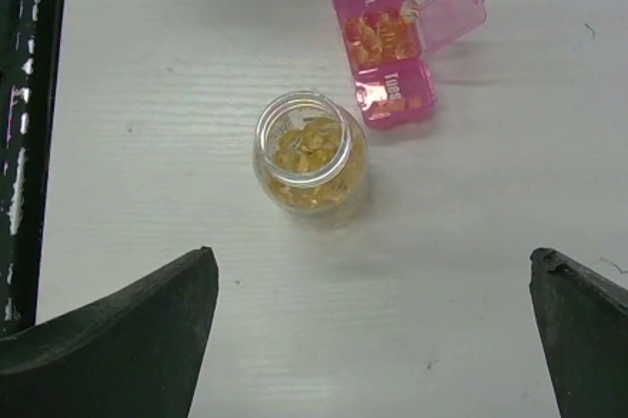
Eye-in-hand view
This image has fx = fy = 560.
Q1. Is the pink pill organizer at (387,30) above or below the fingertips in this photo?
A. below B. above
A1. B

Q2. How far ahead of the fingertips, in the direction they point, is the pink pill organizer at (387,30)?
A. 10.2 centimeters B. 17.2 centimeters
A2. B

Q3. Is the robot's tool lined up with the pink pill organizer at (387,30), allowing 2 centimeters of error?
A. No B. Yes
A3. A

